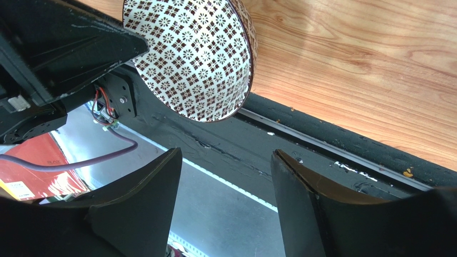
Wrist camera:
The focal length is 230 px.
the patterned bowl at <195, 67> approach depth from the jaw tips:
84 millimetres
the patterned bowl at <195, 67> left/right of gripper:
left
